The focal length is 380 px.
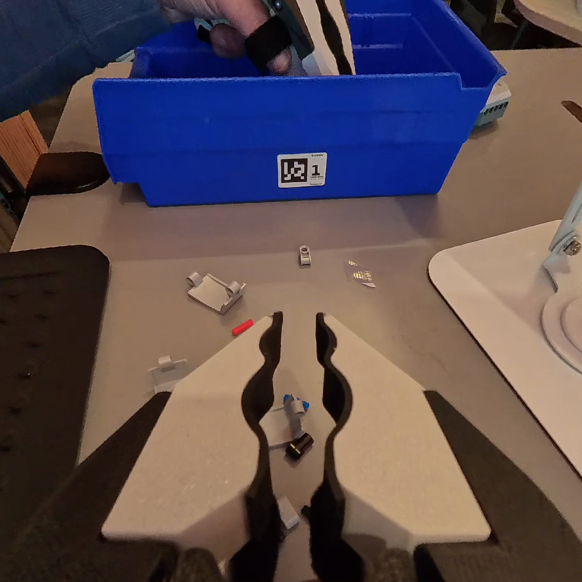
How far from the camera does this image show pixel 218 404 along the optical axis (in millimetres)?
87

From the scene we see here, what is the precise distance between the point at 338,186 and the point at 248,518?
32.3 cm

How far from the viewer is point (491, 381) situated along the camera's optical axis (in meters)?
0.24

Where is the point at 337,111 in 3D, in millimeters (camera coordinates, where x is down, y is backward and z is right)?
(-124, -302, 34)

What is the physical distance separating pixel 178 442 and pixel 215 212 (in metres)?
0.30

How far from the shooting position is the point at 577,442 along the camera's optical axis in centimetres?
20.6

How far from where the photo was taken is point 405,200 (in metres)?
0.37

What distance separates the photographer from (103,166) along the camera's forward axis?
39.0 cm

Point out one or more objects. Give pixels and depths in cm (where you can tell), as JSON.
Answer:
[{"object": "red stud", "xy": [242, 327]}, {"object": "small grey connector", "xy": [304, 254], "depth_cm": 31.0}, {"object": "black cylinder", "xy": [299, 446], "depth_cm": 20.0}, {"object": "grey hinged plate", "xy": [215, 290], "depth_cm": 28.7}, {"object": "worktop", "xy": [410, 332], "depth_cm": 26.5}]

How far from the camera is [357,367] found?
3.94 inches

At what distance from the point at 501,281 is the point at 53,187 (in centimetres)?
38.7

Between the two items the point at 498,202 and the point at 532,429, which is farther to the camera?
the point at 498,202

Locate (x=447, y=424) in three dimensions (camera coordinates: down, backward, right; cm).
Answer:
(3.0, -8.0, 3.5)

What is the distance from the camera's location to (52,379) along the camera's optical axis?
0.708 feet

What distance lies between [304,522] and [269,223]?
9.47 inches

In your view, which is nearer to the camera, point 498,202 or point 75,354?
point 75,354

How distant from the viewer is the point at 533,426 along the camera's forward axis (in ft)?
0.71
